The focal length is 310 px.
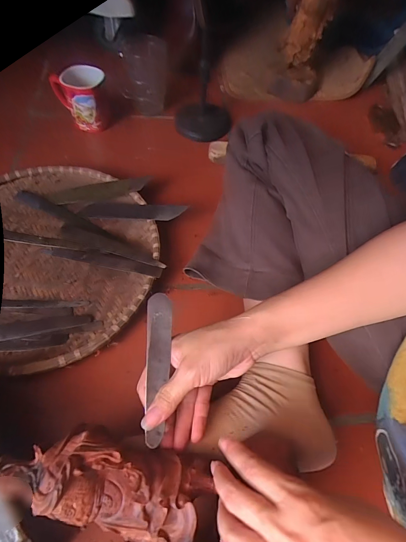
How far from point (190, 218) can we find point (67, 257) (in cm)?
19.8

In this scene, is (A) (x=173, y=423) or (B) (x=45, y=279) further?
(B) (x=45, y=279)

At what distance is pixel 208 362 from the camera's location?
0.865 feet

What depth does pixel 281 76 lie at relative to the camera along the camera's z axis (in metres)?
0.782

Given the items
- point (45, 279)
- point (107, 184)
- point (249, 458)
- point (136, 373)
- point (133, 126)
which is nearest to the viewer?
point (249, 458)

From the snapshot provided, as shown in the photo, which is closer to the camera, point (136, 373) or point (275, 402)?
point (275, 402)

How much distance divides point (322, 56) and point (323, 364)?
2.948 ft

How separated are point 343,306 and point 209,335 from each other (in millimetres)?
125

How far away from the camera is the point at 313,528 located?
192 mm

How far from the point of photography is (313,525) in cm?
19.3

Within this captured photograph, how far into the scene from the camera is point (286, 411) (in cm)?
32.2

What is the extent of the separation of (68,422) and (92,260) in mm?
214

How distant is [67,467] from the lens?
0.239 meters

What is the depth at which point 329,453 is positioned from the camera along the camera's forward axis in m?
0.303

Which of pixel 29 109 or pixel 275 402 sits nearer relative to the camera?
pixel 275 402

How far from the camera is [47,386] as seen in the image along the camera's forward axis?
389 mm

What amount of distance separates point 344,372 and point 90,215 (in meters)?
0.445

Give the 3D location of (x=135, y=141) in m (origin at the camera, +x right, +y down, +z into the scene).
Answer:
(-0.132, -0.255, 0.608)

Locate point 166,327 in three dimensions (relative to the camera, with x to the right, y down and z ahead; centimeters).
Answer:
(-3.5, 5.5, 29.9)

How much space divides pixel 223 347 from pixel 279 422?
0.388 feet

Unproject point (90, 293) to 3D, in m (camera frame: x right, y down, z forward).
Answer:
(-0.162, 0.033, 0.443)

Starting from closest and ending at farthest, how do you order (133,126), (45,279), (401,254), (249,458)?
(249,458) < (401,254) < (45,279) < (133,126)

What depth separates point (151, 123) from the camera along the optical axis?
650 mm
